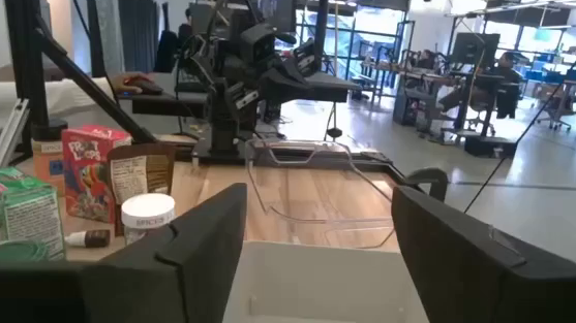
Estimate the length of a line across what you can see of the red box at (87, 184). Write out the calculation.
Physical span ≈ 12.7 cm
Endpoints: (81, 217), (98, 126)
Span in pixels = √((98 − 81)² + (217 − 126)²) = 93 px
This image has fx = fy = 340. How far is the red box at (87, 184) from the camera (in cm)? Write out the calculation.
Depth = focal length × physical span ÷ span in pixels = 340 × 12.7 ÷ 93 = 46.4 cm
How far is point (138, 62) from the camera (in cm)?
528.7
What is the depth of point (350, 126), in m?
4.793
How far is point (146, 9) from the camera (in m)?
5.361
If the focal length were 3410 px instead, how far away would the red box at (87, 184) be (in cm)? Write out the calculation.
Depth = focal length × physical span ÷ span in pixels = 3410 × 12.7 ÷ 93 = 465.7 cm
